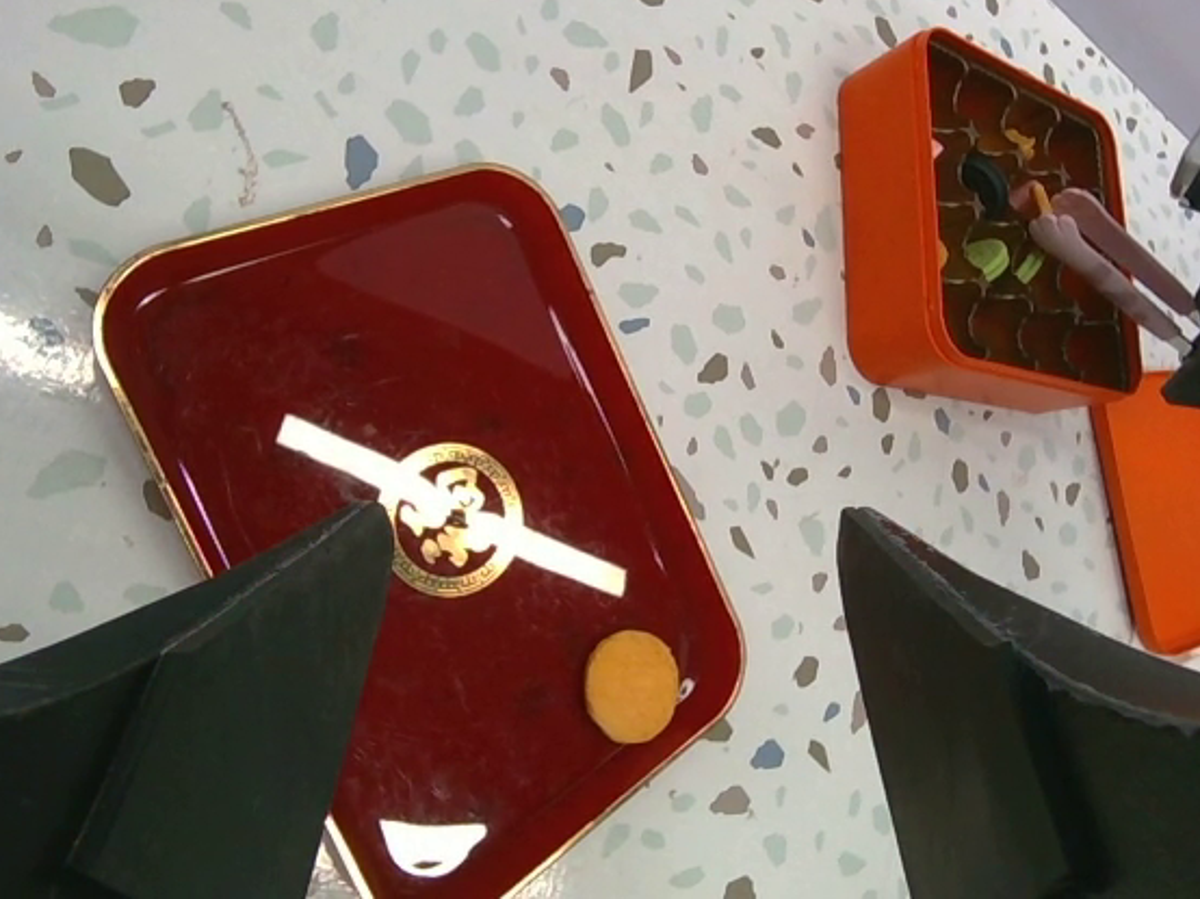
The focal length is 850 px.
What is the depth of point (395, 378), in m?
0.310
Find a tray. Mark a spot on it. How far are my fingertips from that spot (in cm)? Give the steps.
Where the fingertips would meet: pixel (612, 525), depth ~ 14.8 cm
Tray: pixel (614, 514), depth ~ 34.9 cm
Ahead = object depth - fingertip depth = 34.9 - 14.8 = 20.1 cm
Right of the fingertips ~ -1.1 cm
Down from the fingertips ~ 2.9 cm
Straight-line distance = sqrt(ahead**2 + right**2 + down**2) = sqrt(20.1**2 + (-1.1)**2 + 2.9**2) = 20.3 cm
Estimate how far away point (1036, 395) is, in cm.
46.7
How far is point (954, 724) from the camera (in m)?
0.091
